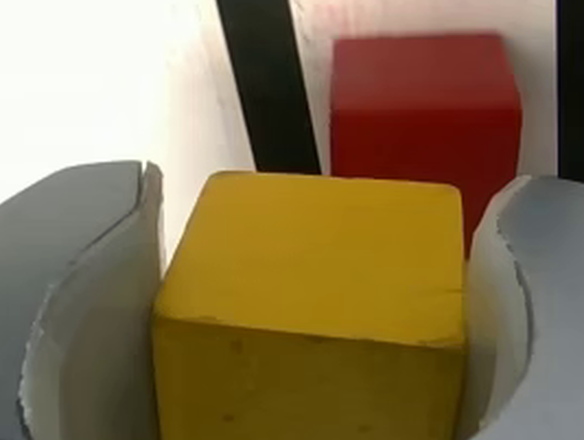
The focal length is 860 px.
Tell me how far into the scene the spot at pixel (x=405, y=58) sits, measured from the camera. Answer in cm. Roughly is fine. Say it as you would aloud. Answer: twenty-one centimetres
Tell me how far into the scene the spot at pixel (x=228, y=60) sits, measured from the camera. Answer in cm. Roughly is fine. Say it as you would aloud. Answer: twenty-three centimetres
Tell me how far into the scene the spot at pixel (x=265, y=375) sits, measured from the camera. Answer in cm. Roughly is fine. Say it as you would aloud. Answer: eleven centimetres
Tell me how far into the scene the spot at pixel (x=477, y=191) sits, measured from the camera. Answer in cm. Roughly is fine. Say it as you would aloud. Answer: twenty centimetres
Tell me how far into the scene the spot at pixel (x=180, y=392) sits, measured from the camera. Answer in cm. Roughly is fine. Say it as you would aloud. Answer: eleven centimetres
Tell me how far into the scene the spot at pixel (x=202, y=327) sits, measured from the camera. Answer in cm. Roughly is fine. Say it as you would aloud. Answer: eleven centimetres
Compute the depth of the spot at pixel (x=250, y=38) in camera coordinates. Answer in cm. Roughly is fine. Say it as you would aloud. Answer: twenty-two centimetres
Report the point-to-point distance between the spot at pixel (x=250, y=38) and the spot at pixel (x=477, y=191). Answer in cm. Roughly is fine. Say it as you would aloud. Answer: seven centimetres
